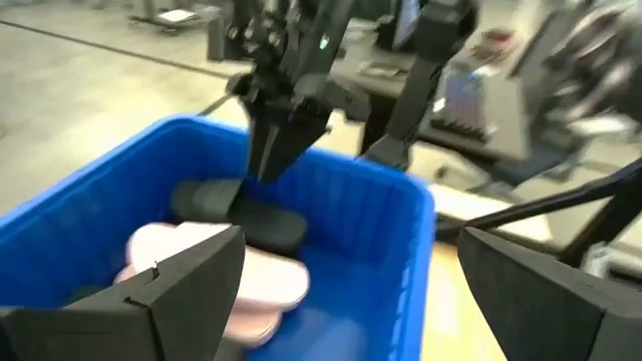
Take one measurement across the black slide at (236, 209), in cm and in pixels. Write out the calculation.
Physical span ≈ 22.8 cm
Edge pixels: (174, 187), (305, 234)
Apparent span = √((305 − 174)² + (234 − 187)²) = 139 px
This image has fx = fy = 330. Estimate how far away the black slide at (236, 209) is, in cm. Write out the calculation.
Distance = focal length × physical span / apparent span = 330 × 22.8 / 139 = 54.1 cm
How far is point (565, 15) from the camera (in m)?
1.483
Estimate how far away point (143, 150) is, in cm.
47.0
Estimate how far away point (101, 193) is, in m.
0.420
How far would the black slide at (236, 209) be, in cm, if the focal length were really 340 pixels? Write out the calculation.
Distance = focal length × physical span / apparent span = 340 × 22.8 / 139 = 55.8 cm
